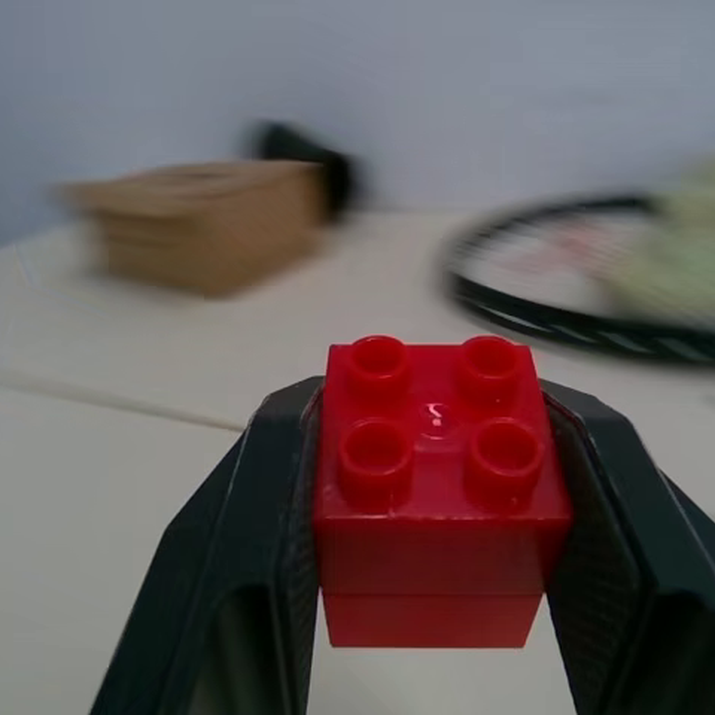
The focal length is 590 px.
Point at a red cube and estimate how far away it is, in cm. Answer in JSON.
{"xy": [437, 493], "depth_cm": 7.1}
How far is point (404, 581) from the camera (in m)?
0.077
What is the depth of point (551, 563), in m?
0.074
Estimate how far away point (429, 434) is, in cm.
7.7
